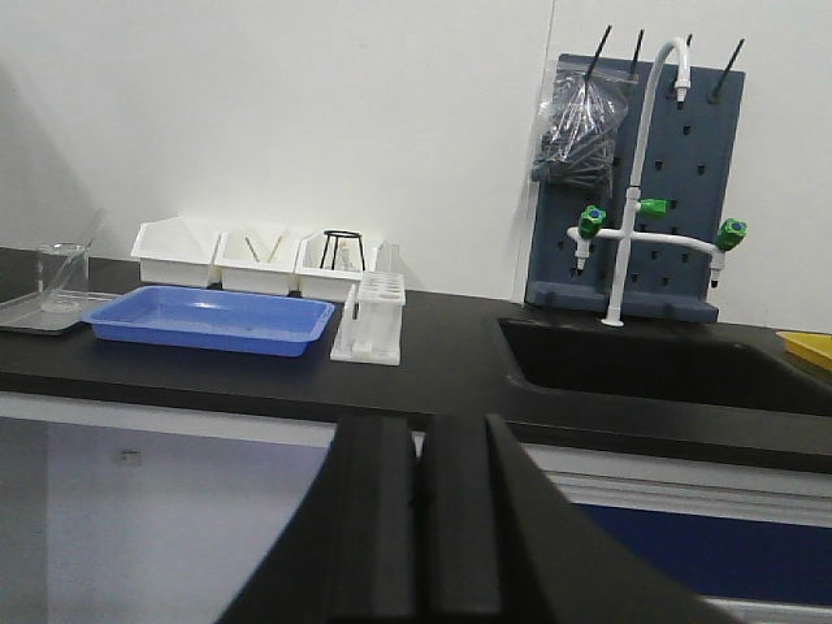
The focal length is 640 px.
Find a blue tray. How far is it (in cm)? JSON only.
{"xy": [177, 306], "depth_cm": 110.5}
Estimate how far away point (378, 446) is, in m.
0.101
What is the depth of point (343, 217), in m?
1.463
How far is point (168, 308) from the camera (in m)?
1.100
